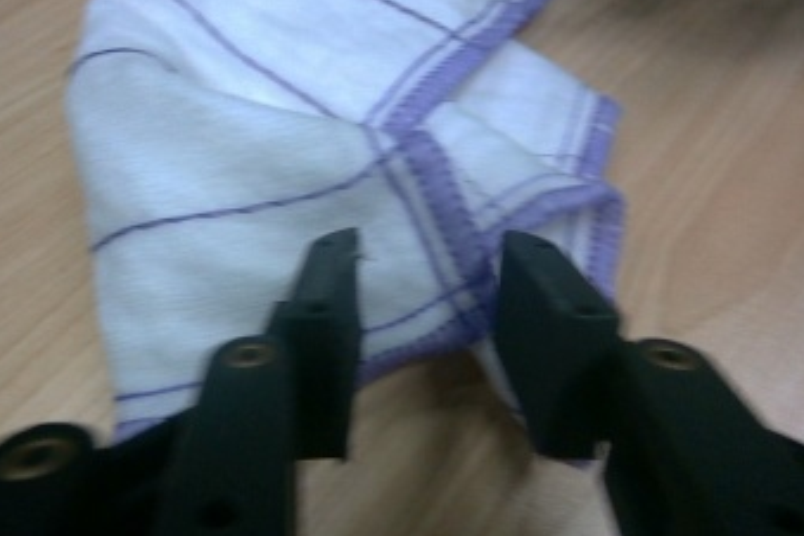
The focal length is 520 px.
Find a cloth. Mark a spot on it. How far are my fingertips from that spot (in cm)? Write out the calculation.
Where the fingertips would meet: at (428, 286), depth ≈ 11.2 cm
Cloth: at (314, 103), depth ≈ 13.0 cm
Ahead = object depth - fingertip depth = 13.0 - 11.2 = 1.8 cm
Right of the fingertips ≈ -2.7 cm
Down from the fingertips ≈ -4.5 cm
Distance = √(ahead² + right² + down²) = √(1.8² + (-2.7)² + (-4.5)²) = 5.5 cm
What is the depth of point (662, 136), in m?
0.151
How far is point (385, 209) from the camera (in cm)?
10.5
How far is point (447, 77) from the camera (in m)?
0.144
